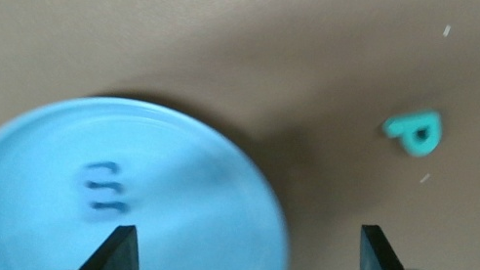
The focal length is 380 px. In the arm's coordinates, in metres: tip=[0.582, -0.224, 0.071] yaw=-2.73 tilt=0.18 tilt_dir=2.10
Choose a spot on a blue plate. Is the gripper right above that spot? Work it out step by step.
Blue plate: pixel (77, 168)
Going straight down, the gripper lands at: (253, 176)
Gap right in the image ≈ -0.108 m
Gap up in the image ≈ -0.001 m
Image right, in the arm's axes = (cos(yaw), sin(yaw)) = (cos(-2.73), sin(-2.73)) = (-0.916, -0.400)
Image up, in the arm's axes = (-sin(yaw), cos(yaw)) = (0.400, -0.916)
Move = gap right * image right + gap up * image up = -0.108 * (-0.916, -0.400) + (-0.001) * (0.400, -0.916) = (0.099, 0.044) m
Target = tip + move = (0.582, -0.224) + (0.099, 0.044) = (0.681, -0.180) m
Distance to move = sqrt(0.099^2 + 0.044^2) = 0.108 m
Lined up (within 0.02 m)? 0.108 >= 0.02, so no
